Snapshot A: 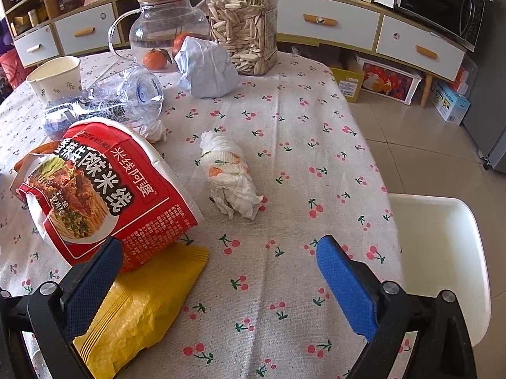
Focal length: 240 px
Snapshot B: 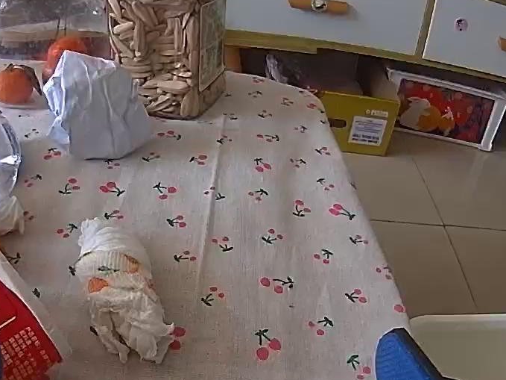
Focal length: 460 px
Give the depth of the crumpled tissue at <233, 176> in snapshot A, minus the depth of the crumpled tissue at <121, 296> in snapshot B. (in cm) -2.9
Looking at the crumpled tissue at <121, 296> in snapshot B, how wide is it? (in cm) 3.3
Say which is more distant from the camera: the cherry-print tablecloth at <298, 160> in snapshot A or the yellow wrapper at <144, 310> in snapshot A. cherry-print tablecloth
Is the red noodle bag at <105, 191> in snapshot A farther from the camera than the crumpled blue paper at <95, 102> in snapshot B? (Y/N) N
